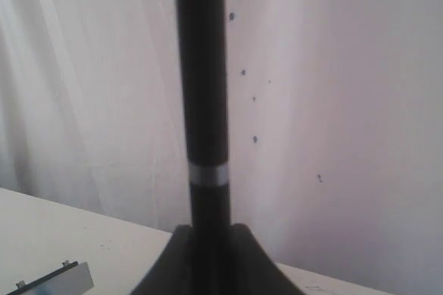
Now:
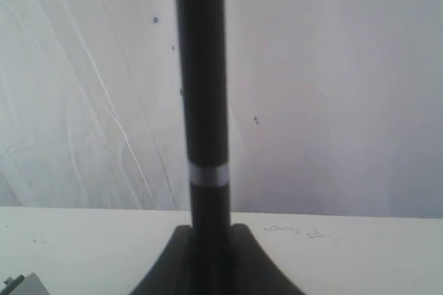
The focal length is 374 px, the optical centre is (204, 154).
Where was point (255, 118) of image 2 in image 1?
[318, 175]
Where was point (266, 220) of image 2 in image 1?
[309, 278]
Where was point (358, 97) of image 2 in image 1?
[427, 175]
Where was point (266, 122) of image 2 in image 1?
[330, 182]
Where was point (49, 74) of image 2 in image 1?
[149, 105]
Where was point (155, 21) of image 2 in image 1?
[243, 74]
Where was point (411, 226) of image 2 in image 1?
out of view
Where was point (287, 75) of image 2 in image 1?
[356, 141]
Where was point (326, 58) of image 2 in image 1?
[398, 131]
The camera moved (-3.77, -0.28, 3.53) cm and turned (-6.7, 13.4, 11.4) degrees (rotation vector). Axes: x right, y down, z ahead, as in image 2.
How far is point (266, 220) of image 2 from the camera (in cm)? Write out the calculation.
Same point in image 1: (309, 278)
Lens distortion: small
Corrected for the turn = (309, 278) rotated by (6.7, -13.4, -11.4) degrees = (234, 214)
Parallax in x = 234 − 266 = -32 px
Pixels from centre = 234 − 204 = 30 px
Depth = (focal length × move right − pixels from centre × move ahead) / parallax = (374 × (-3.77) − 30 × 3.53) / (-32) = (-1409.98 − 105.9) / (-32) = -1515.88 / (-32) = 47.4 cm
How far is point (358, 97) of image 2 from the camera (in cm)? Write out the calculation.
Same point in image 1: (427, 175)
Lens distortion: small
Corrected for the turn = (427, 175) rotated by (6.7, -13.4, -11.4) degrees = (318, 99)
Parallax in x = 318 − 358 = -40 px
Pixels from centre = 318 − 204 = 114 px
Depth = (focal length × move right − pixels from centre × move ahead) / parallax = (374 × (-3.77) − 114 × 3.53) / (-40) = (-1409.98 − 402.42) / (-40) = -1812.4 / (-40) = 45.3 cm
